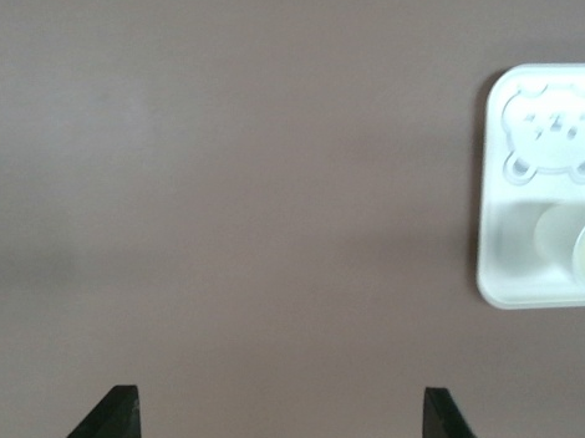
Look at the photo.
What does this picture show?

A mostly bare grey-brown surface with a white tray bearing an animal face design partly in view on the right, and two dark gripper fingertips at the bottom edge.

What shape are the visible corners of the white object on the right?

Its visible corners are rounded.

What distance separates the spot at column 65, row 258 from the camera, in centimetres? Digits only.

44.9

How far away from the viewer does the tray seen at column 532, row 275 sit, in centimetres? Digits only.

45.3

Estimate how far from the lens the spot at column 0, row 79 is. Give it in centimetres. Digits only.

42.1

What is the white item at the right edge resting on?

A plain grey-brown surface

